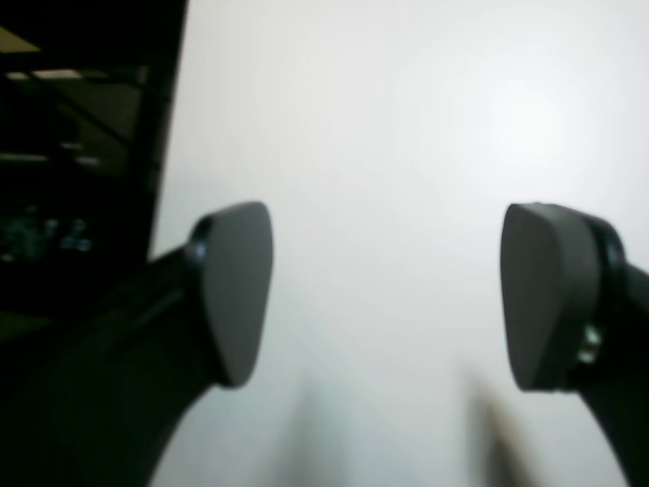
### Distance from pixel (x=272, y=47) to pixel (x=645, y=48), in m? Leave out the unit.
0.213

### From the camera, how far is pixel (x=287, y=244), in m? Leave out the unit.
0.259

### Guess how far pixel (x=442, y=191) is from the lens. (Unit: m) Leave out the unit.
0.224

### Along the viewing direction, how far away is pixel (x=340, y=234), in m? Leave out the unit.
0.245

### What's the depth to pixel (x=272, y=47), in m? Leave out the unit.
0.294

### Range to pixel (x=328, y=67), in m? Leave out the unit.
0.272

